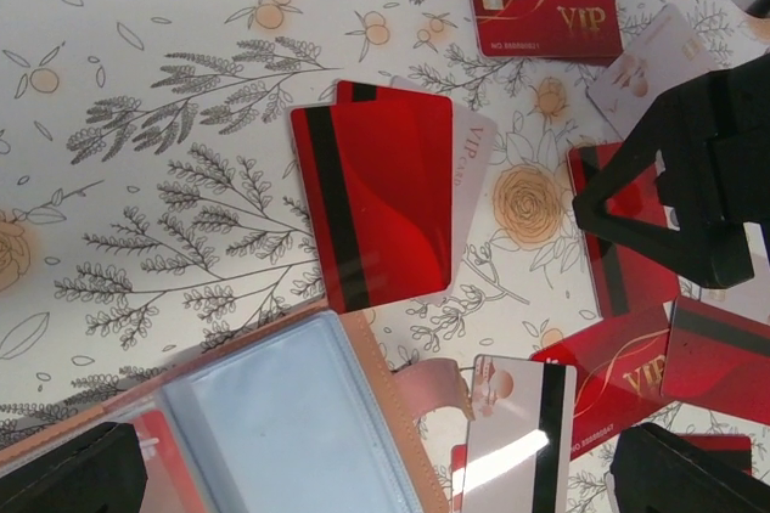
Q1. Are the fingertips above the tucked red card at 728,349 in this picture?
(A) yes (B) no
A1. (B)

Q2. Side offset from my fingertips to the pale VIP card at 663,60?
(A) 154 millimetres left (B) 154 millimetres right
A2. (B)

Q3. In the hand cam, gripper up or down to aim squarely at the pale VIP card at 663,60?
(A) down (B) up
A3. (B)

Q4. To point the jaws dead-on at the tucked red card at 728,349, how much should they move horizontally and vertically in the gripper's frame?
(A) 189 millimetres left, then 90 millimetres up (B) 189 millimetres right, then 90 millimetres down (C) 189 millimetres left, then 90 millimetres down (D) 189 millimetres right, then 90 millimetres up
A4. (B)

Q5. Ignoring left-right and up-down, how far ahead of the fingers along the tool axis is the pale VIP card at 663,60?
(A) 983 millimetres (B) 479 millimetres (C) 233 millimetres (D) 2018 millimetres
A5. (C)

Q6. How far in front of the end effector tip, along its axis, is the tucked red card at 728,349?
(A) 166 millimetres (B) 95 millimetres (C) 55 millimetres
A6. (A)

